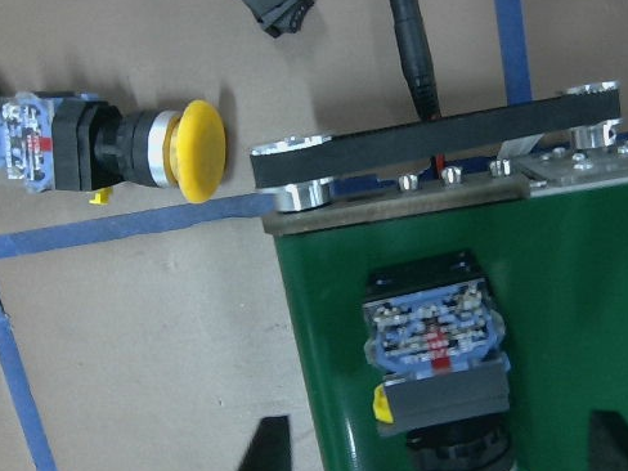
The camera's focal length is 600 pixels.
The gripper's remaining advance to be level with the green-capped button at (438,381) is 0.010 metres.
